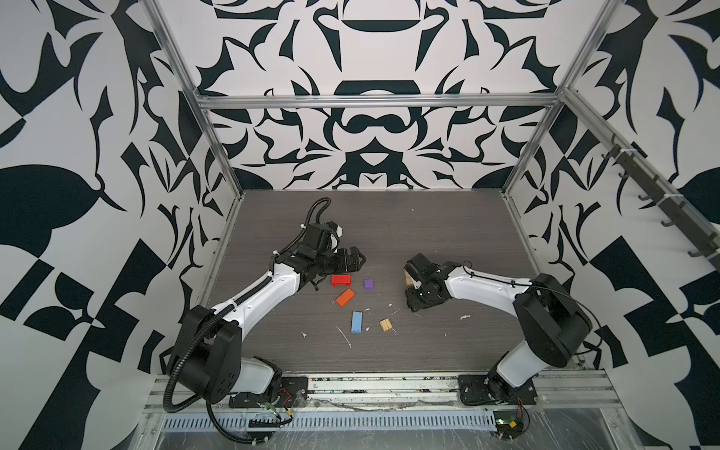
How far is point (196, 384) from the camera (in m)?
0.42
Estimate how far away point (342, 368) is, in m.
0.80
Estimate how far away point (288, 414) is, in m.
0.70
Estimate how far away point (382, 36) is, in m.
0.82
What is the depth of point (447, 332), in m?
0.85
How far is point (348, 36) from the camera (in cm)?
81.6
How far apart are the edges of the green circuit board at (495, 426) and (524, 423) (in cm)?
7.4
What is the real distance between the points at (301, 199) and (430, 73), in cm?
69.7
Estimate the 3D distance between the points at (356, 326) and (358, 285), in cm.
13.8
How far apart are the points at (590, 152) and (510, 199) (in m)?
0.45
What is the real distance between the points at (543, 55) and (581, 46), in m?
0.10
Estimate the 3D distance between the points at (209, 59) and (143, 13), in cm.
17.3
